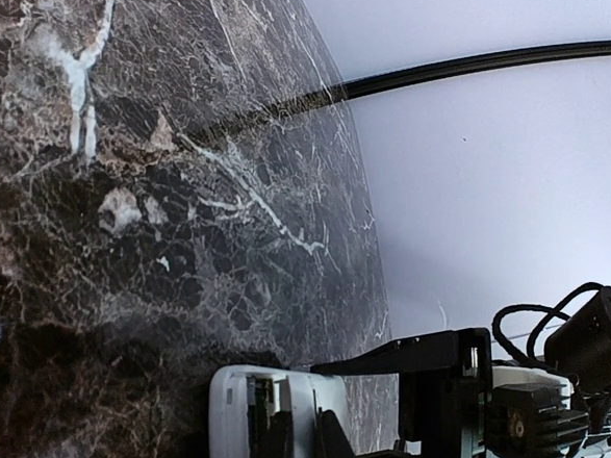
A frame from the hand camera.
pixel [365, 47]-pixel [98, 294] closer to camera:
pixel [98, 294]
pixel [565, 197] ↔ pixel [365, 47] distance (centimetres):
53.0
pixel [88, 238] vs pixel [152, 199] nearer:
pixel [88, 238]
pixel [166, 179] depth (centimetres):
11.3
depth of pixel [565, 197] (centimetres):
63.3
